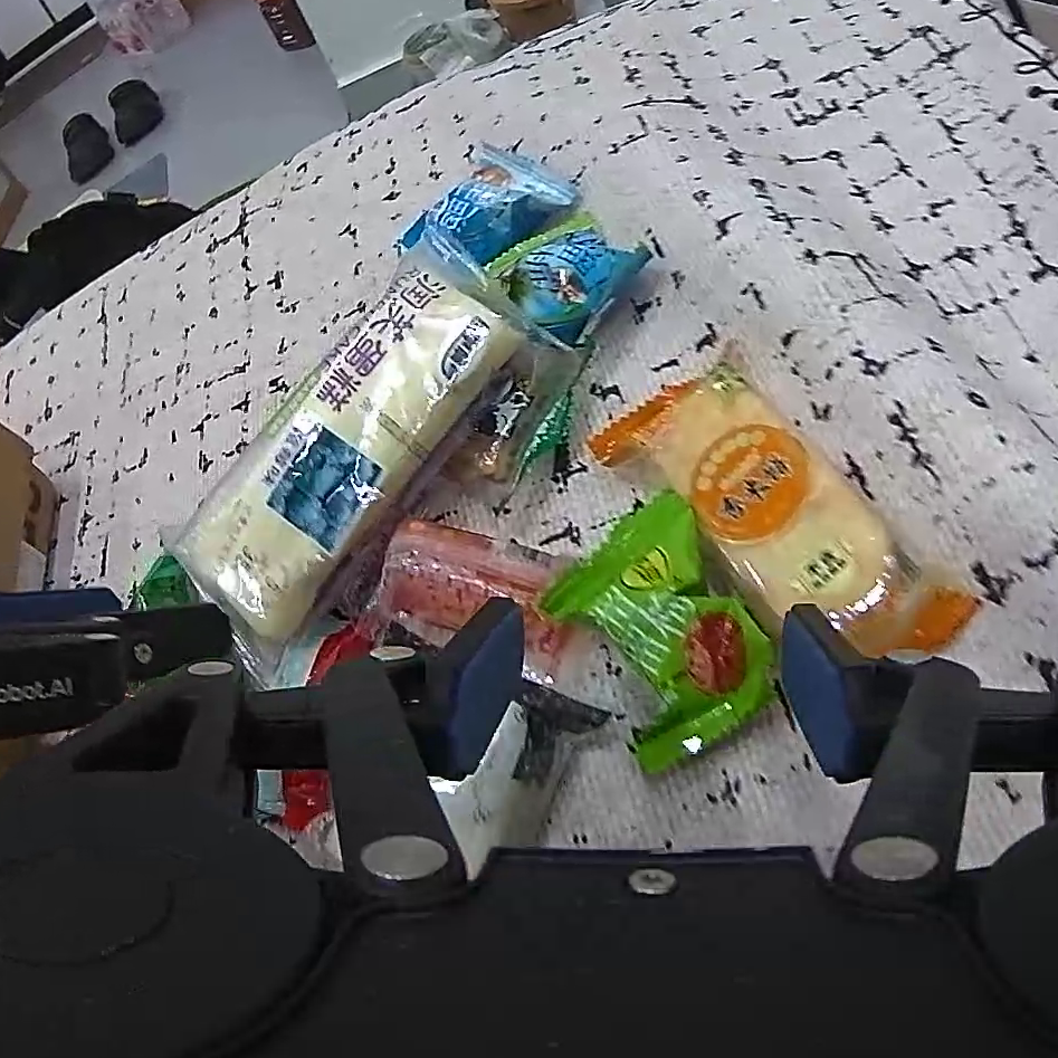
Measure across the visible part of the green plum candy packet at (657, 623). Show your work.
Physical size ≈ 5.7 cm
Endpoints: (605, 541), (728, 736)
Apparent size = sqrt((728 - 605)^2 + (736 - 541)^2) = 231 px
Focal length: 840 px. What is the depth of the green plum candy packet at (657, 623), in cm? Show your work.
Distance = focal length * physical size / apparent size = 840 * 5.7 / 231 = 20.7 cm
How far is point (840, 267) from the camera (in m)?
0.237
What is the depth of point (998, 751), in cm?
8.1
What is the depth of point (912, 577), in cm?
18.7
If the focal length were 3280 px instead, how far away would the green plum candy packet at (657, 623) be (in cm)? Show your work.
Distance = focal length * physical size / apparent size = 3280 * 5.7 / 231 = 80.9 cm
